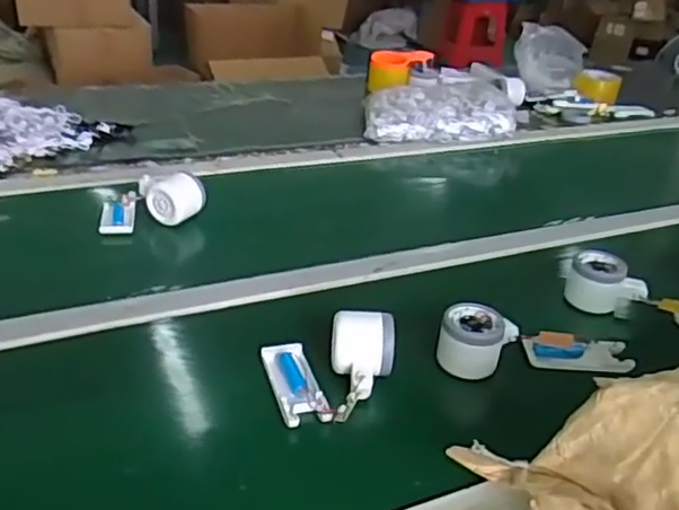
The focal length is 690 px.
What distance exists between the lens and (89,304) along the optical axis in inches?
28.01

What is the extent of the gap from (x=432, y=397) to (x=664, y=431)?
1.002 ft

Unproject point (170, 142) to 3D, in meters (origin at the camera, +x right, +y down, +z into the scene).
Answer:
(-0.276, -0.184, 1.139)

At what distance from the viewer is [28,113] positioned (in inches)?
43.08

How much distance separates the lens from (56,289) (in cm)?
73.3

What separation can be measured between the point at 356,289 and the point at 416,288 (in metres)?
0.078

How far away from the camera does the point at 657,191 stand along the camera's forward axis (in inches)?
59.91

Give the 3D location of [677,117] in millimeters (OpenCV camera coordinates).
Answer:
(710, -288, 1460)

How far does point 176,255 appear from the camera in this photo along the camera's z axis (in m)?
0.889

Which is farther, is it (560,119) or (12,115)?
(560,119)

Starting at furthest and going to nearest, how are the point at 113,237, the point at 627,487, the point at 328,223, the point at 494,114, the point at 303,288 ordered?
1. the point at 494,114
2. the point at 328,223
3. the point at 113,237
4. the point at 303,288
5. the point at 627,487

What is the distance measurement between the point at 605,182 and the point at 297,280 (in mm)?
1003

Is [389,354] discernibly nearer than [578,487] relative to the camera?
No

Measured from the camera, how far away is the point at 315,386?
0.617 metres

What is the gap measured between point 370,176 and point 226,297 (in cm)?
45.4

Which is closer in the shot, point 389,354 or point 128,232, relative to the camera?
point 389,354

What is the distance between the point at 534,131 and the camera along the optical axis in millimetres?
1253

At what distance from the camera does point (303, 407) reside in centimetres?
59.7

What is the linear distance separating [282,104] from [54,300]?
735 millimetres

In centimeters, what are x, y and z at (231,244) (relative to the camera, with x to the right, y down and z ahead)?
(-14.2, -1.4, 91.5)

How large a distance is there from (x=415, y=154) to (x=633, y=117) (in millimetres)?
518

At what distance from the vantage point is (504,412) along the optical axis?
65.4 cm

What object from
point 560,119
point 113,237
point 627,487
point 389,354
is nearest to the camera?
point 627,487
